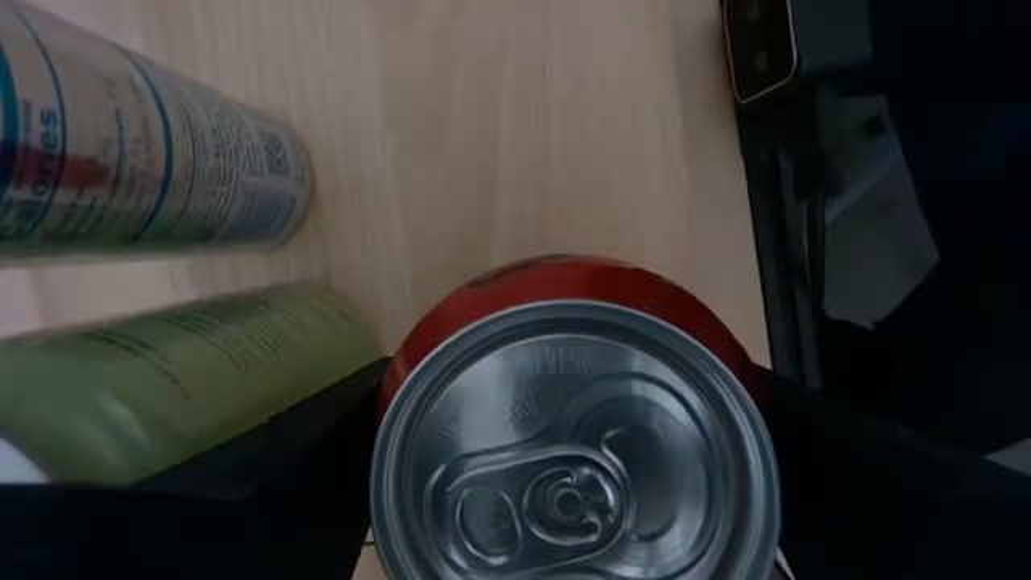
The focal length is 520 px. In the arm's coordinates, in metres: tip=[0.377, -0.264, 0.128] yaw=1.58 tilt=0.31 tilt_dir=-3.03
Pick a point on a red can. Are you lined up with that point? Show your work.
Red can: at (566, 435)
Going straight down, the gripper lands at: (567, 385)
Error right in the image: about -0.002 m
Error up in the image: about 0.000 m
Image right, in the arm's axes = (cos(yaw), sin(yaw)) = (cos(1.58), sin(1.58)) = (-0.009, 1.000)
Image up, in the arm's axes = (-sin(yaw), cos(yaw)) = (-1.000, -0.009)
Move = error right * image right + error up * image up = -0.002 * (-0.009, 1.000) + 0.000 * (-1.000, -0.009) = (0.000, -0.002) m
Goal = tip + move = (0.377, -0.264) + (0.000, -0.002) = (0.377, -0.266) m
Length of the move = sqrt(0.000^2 + (-0.002)^2) = 0.002 m
Lined up (within 0.02 m)? 0.002 < 0.02, so yes
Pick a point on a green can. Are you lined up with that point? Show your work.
Green can: at (178, 379)
Going straight down, the gripper lands at: (567, 385)
Error right in the image: about -0.074 m
Error up in the image: about 0.004 m
Image right, in the arm's axes = (cos(yaw), sin(yaw)) = (cos(1.58), sin(1.58)) = (-0.009, 1.000)
Image up, in the arm's axes = (-sin(yaw), cos(yaw)) = (-1.000, -0.009)
Move = error right * image right + error up * image up = -0.074 * (-0.009, 1.000) + 0.004 * (-1.000, -0.009) = (-0.003, -0.074) m
Goal = tip + move = (0.377, -0.264) + (-0.003, -0.074) = (0.374, -0.338) m
Length of the move = sqrt((-0.003)^2 + (-0.074)^2) = 0.074 m
Lined up (within 0.02 m)? 0.074 >= 0.02, so no
